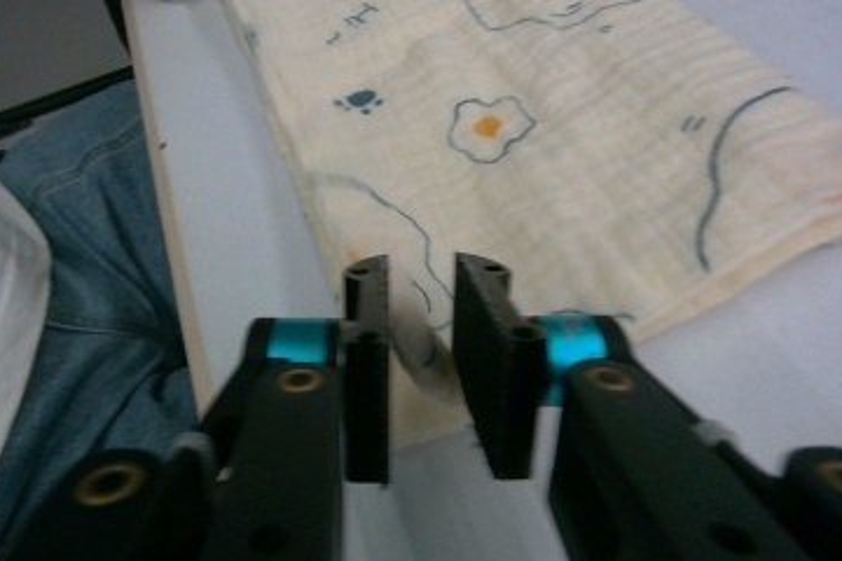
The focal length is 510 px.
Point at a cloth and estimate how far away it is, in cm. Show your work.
Location: (567, 139)
Endpoints: (310, 210), (761, 63)
Span in the image = √((761 − 310)² + (210 − 63)²) = 474 px
True span ≈ 14.7 cm
Distance from the camera = focal length × true span ÷ span in the image = 510 × 14.7 ÷ 474 = 15.8 cm
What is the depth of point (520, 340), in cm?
7.3
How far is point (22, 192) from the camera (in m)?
0.313
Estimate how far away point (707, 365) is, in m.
0.116
